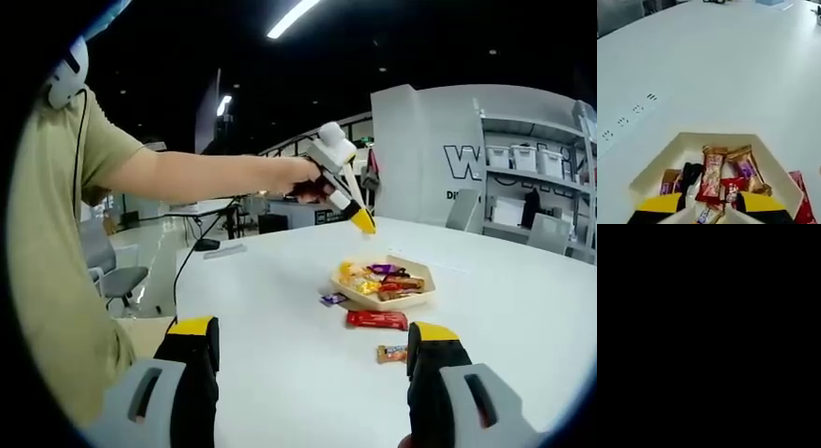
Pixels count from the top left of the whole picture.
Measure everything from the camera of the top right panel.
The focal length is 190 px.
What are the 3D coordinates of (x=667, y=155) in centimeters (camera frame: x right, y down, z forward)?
(-5.9, 6.2, 25.4)

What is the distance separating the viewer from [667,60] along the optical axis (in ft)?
1.63

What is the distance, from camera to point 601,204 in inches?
8.54

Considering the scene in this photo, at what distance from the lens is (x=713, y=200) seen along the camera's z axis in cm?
21.2

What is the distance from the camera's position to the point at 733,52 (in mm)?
511

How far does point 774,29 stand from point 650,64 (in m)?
0.50

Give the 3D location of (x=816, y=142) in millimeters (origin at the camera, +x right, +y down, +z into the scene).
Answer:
(186, 53, 280)

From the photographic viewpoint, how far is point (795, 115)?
0.33 m

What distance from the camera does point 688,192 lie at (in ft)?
0.75

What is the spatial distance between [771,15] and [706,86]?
682 millimetres

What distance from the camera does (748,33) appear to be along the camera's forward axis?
0.61m

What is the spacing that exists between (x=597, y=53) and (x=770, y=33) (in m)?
0.66

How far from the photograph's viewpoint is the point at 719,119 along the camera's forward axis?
331 millimetres

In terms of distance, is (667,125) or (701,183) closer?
(701,183)

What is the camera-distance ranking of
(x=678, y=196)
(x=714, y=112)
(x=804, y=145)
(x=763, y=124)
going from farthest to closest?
(x=714, y=112) → (x=763, y=124) → (x=804, y=145) → (x=678, y=196)

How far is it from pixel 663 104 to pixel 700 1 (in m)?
1.04

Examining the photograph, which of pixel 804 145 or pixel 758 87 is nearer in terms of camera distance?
pixel 804 145

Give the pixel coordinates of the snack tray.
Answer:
[652, 170]
